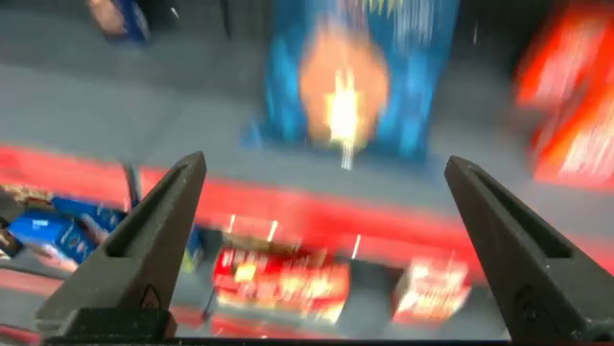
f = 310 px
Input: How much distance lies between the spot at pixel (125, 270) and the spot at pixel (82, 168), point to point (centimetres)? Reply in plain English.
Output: approx 30.7 centimetres
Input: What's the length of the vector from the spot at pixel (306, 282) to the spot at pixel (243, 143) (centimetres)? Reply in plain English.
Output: They're about 28.8 centimetres apart.
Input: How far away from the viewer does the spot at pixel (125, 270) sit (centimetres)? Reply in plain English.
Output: Its depth is about 7.1 centimetres.
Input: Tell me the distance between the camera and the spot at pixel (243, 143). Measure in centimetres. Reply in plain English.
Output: Looks like 33.7 centimetres.
